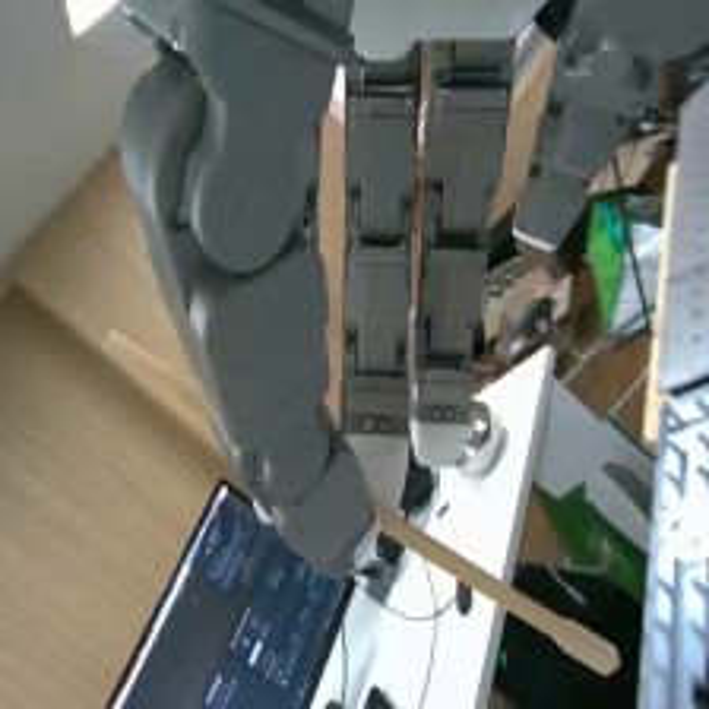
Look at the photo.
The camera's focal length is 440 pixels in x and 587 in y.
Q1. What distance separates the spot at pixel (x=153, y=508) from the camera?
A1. 94.6in

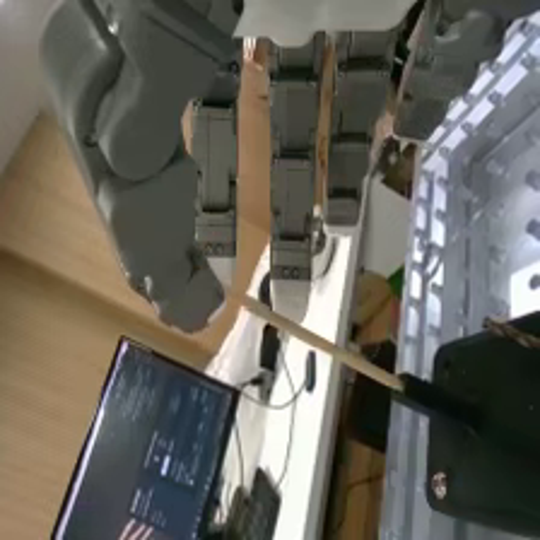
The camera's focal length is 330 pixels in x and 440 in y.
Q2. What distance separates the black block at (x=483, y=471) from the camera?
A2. 5.9in

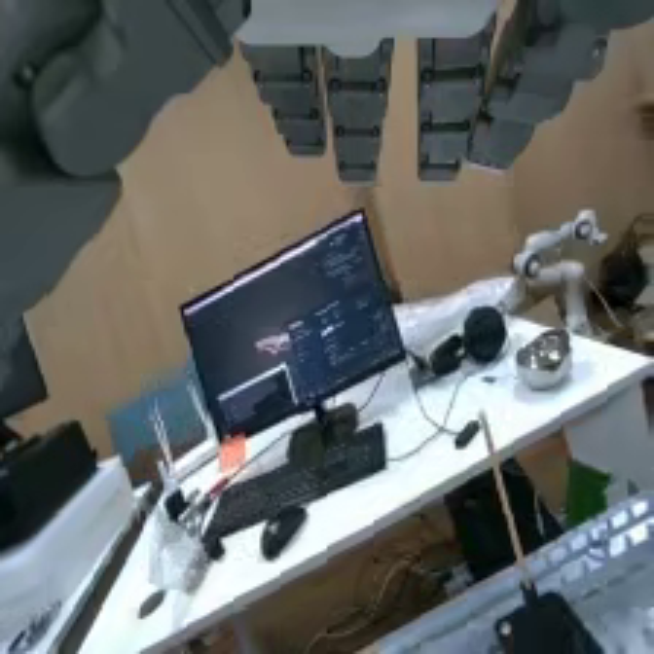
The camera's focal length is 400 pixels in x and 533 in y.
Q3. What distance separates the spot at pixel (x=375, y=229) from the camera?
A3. 106.1in

